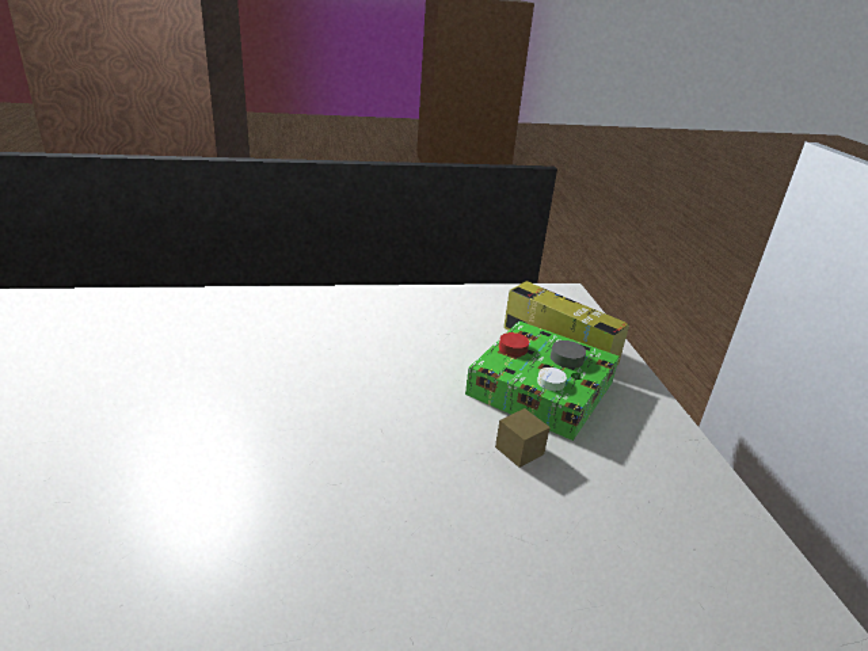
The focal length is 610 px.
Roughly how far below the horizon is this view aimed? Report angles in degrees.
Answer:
30°
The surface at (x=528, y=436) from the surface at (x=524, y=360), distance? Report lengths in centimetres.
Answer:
13.9 centimeters
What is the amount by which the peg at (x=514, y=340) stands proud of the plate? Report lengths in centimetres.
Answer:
1.3 centimeters
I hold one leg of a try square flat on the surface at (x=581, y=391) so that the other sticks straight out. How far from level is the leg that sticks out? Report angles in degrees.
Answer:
90°
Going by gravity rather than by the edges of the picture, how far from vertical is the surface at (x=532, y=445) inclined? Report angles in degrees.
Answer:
1°
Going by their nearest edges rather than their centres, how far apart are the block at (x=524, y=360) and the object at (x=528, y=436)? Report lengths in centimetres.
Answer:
2.8 centimeters
